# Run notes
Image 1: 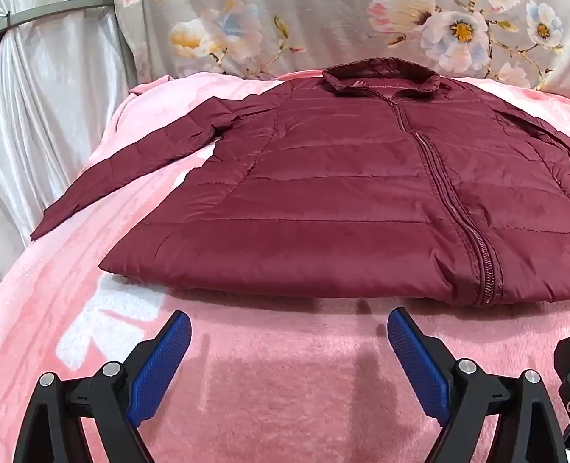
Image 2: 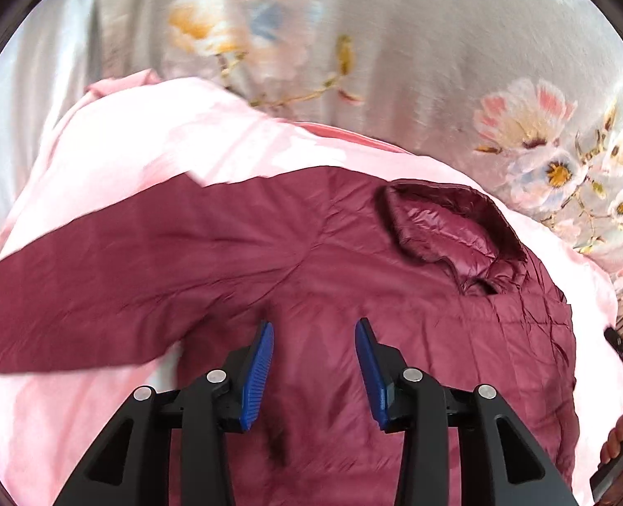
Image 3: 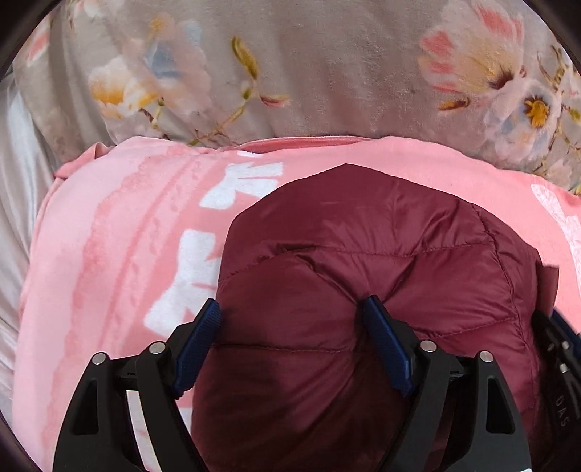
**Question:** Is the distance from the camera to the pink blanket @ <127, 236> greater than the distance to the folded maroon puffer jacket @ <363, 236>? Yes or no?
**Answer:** Yes

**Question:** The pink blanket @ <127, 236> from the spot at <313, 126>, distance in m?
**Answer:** 0.296

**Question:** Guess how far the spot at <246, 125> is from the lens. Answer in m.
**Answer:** 0.321

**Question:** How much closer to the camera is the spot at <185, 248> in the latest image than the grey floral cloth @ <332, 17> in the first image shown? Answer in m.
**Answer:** 0.255

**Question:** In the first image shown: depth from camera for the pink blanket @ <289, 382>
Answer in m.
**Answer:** 0.115

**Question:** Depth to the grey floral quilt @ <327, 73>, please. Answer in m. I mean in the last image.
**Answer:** 0.220

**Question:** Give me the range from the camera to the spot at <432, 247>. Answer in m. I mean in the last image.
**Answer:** 0.112

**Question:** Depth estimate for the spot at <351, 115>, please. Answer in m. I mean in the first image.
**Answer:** 0.334

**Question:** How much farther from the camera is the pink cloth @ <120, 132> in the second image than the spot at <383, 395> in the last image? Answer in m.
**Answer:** 0.158

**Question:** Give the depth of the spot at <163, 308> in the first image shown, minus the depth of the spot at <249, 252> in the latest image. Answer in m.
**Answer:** 0.028

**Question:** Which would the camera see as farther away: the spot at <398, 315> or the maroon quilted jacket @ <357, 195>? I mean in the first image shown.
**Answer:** maroon quilted jacket @ <357, 195>

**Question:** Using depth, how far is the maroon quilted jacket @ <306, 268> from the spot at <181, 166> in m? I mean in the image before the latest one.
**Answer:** 0.185

